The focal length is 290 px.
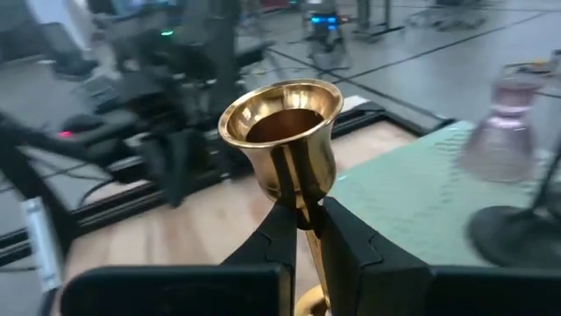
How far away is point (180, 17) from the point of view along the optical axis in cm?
33.8

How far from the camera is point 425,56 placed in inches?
146.51

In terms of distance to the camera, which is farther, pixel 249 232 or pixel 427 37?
pixel 427 37

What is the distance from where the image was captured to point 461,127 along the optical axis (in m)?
0.37

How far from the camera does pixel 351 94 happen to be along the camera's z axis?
3.11m

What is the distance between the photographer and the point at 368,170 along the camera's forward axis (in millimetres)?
325

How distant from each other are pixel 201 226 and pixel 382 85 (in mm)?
3078

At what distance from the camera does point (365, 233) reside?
0.07 m

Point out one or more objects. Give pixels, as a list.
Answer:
- shiny gold holder [285, 132]

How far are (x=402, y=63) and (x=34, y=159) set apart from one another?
154.96 inches

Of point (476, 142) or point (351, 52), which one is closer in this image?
point (476, 142)

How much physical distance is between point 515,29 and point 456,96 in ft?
8.14

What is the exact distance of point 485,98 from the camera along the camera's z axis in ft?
8.36

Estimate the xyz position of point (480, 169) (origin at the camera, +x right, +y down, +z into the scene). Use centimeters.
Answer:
(20.9, 1.0, 29.7)

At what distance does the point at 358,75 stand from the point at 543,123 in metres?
1.90

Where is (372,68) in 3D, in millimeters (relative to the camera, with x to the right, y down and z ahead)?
(1173, -1169, 3646)

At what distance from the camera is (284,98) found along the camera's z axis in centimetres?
9.1

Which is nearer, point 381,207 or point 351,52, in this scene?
point 381,207
